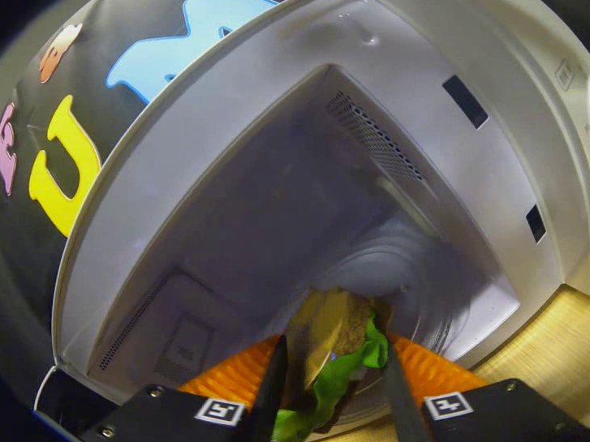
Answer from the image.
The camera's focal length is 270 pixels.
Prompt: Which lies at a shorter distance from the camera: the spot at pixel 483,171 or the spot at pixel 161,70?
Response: The spot at pixel 483,171

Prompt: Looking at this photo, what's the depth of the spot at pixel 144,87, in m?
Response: 0.368m

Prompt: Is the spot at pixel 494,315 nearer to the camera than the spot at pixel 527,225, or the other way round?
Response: The spot at pixel 527,225

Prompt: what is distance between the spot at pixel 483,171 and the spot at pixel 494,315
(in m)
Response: 0.098m

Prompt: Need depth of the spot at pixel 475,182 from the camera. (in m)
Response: 0.078m

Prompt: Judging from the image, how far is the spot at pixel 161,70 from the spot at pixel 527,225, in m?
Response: 0.540m

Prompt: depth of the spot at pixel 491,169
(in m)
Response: 0.075m

